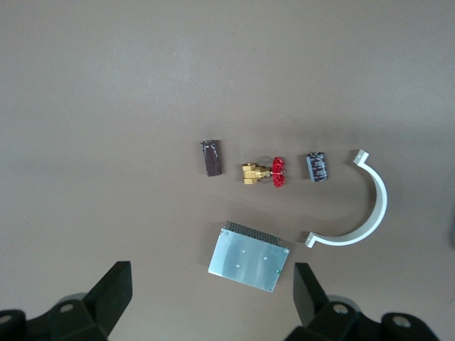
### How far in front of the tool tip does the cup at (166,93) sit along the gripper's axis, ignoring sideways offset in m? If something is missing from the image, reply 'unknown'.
unknown

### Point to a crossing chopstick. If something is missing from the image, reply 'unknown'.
unknown

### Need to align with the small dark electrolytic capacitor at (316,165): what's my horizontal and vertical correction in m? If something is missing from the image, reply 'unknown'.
0.157 metres right; 0.048 metres up.

